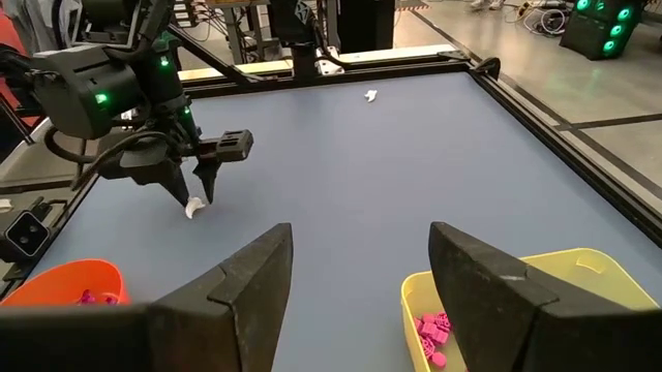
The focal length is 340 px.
To aim at the yellow tray at [580, 265], where should the TCP go, across and up or down?
[a] right 216 mm; down 119 mm [b] right 216 mm; up 119 mm [c] left 216 mm; down 119 mm [d] left 216 mm; up 119 mm
=> a
In gripper-forward terms, how far away is the yellow tray at [580, 265] from the tips?
[a] 162 mm [b] 231 mm
=> a
